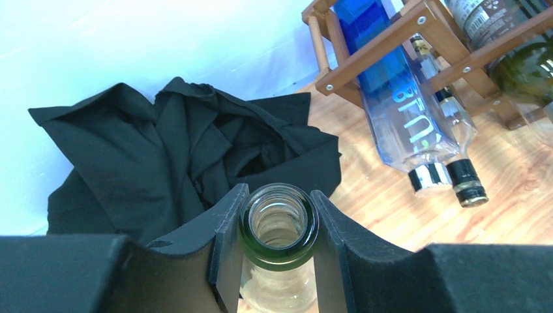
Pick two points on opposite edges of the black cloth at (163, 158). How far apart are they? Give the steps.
Real size ~ 32.9 cm
Opposite edges: (70, 173), (324, 133)
Apparent size = sqrt((324 - 70)**2 + (173 - 133)**2) = 257 px
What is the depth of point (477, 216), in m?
0.384
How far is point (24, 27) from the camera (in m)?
0.248
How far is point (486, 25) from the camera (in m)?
0.321
